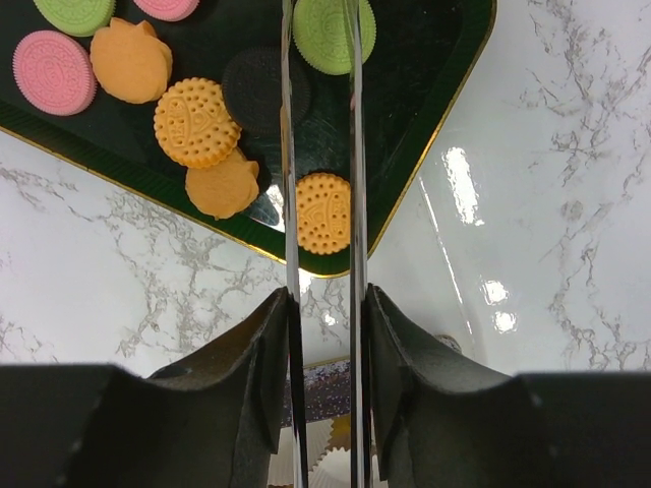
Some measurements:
Moving the dark tray at <430, 43> the least distance sideways to touch a side border, which border, left or right, would it touch? Answer: Right.
Reading the photo left to right like a line of English text, do you come to the dark tray at <430, 43> after or before the photo's centre? Answer: After.
If the gripper is at the image centre, which way, right or left, must it move in the image to reach the green cookie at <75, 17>? Answer: Left.
With the camera held level facing south, which way from centre lies the green cookie, west or east? Answer: East.
